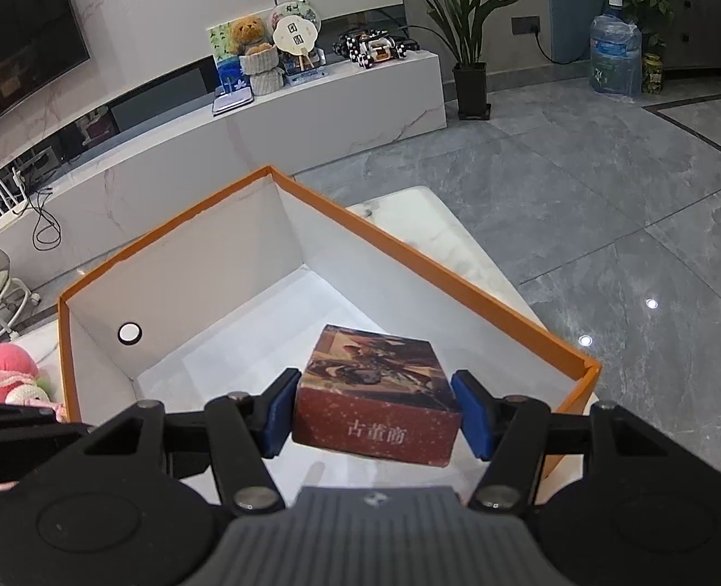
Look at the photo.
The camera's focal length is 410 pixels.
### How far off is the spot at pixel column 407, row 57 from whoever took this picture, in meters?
It's roughly 1.329 m from the lens.

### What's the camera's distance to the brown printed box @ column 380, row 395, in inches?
4.6 in or so.

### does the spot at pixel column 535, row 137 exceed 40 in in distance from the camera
yes

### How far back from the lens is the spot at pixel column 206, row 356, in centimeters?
It's about 34.9 cm away.

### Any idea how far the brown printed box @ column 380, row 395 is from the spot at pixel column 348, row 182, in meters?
That's roughly 1.294 m.

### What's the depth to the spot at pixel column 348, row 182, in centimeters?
Roughly 134.7 cm from the viewpoint.

